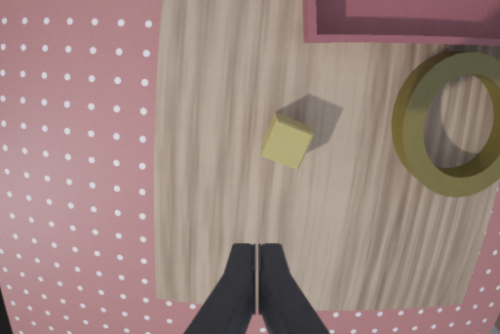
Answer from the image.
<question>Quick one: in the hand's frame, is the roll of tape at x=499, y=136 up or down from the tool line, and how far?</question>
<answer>up by 0.02 meters</answer>
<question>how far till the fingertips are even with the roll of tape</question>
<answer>0.12 meters</answer>
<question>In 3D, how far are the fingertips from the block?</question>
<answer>0.11 meters</answer>
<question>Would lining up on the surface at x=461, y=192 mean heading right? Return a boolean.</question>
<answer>true</answer>
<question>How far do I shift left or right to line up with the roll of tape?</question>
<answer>right by 0.19 meters</answer>
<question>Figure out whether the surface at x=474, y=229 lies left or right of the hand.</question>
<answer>right</answer>
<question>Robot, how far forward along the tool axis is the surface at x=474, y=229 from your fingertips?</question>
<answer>0.13 meters</answer>
